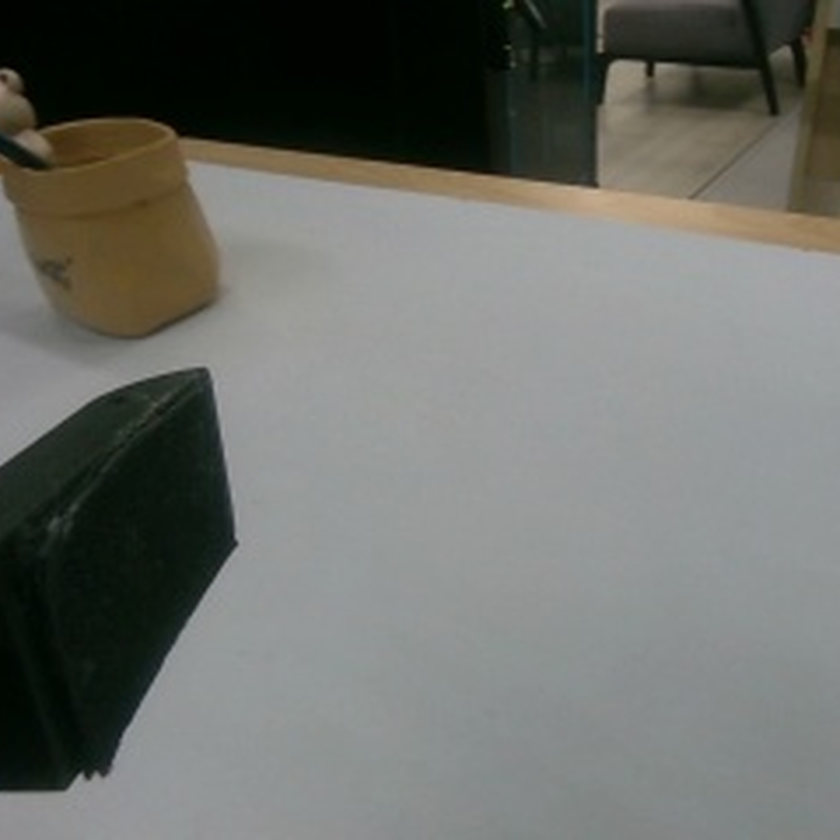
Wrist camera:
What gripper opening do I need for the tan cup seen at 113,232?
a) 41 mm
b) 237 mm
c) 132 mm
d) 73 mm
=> d
